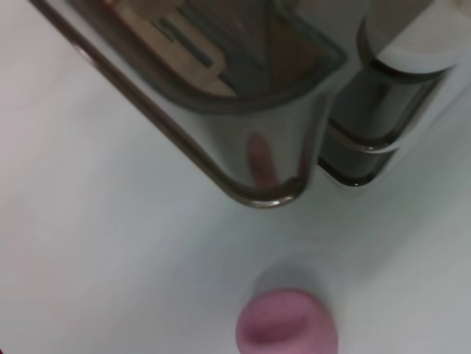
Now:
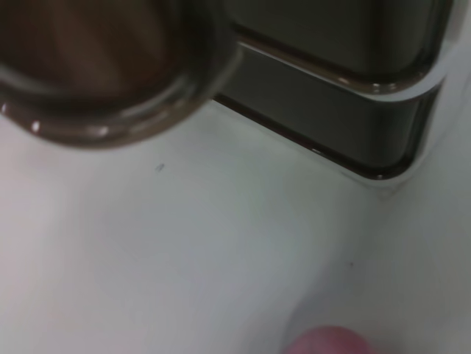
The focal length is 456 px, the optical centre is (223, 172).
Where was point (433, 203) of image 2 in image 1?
[381, 206]
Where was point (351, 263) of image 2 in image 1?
[317, 237]
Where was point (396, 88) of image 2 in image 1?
[373, 149]
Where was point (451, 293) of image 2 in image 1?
[379, 269]
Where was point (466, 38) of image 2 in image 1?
[420, 127]
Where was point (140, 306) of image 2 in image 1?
[161, 240]
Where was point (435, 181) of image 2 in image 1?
[386, 192]
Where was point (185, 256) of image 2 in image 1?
[200, 211]
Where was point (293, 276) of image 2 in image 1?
[275, 239]
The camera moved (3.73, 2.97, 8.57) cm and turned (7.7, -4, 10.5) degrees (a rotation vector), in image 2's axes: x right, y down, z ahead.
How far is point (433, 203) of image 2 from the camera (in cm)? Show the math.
Same point in image 1: (381, 206)
Lens distortion: small
With the camera's turn undone = (381, 206) rotated by (-7.7, 4, -10.5) degrees = (430, 236)
Disparity in y = 236 - 203 = 33 px
Pixels from centre = 236 - 172 = 64 px
Depth = (focal length * move down - pixels from centre * move ahead) / disparity = (456 * 2.97 - 64 * 8.57) / 33 = (1354.32 - 548.48) / 33 = 805.84 / 33 = 24.4 cm
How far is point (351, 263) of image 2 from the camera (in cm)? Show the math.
Same point in image 1: (317, 237)
Lens distortion: small
With the camera's turn undone = (317, 237) rotated by (-7.7, 4, -10.5) degrees = (370, 280)
Disparity in x = 370 - 351 = 19 px
Pixels from centre = 370 - 223 = 147 px
Depth = (focal length * move right - pixels from centre * move ahead) / disparity = (456 * 3.73 - 147 * 8.57) / 19 = (1700.88 - 1259.79) / 19 = 441.09 / 19 = 23.2 cm
